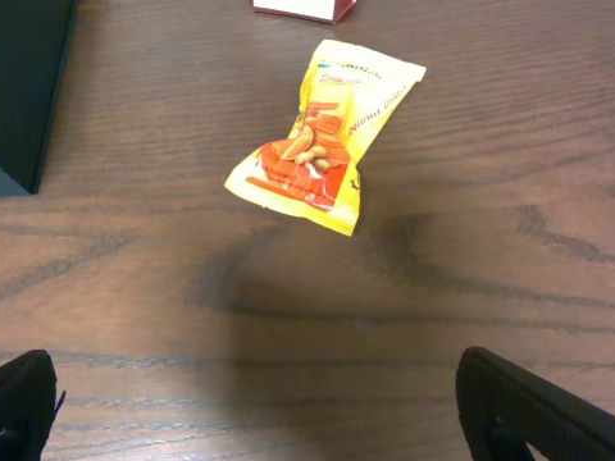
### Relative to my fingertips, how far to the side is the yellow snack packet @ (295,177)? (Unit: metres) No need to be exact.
Probably 0.02 metres to the right.

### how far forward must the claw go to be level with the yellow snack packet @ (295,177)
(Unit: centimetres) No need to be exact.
Approximately 12 centimetres.

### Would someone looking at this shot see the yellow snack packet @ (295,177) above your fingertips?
Yes.

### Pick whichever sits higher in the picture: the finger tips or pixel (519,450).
In the picture, the finger tips appear higher than pixel (519,450).

